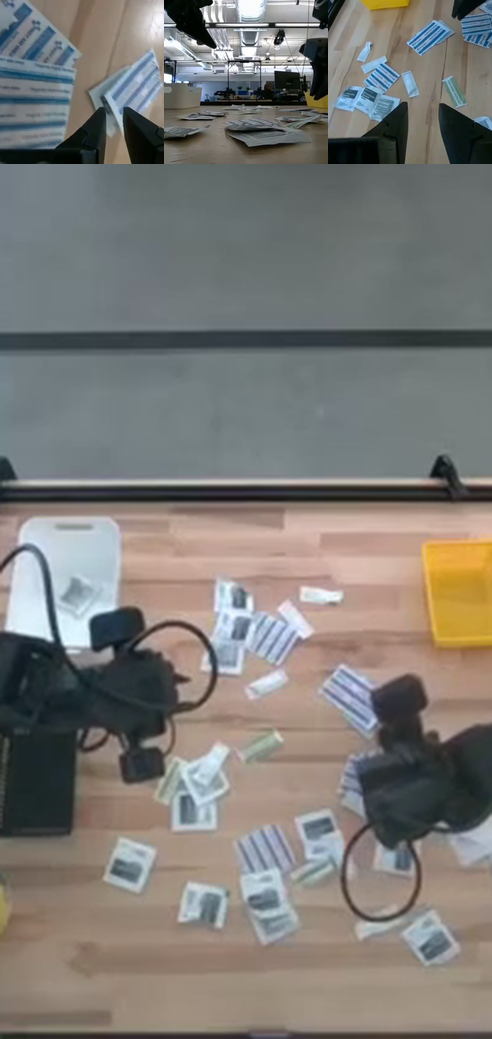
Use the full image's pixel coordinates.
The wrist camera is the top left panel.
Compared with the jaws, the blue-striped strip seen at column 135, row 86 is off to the right.
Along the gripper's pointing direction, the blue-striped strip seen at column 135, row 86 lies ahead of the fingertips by 6.6cm.
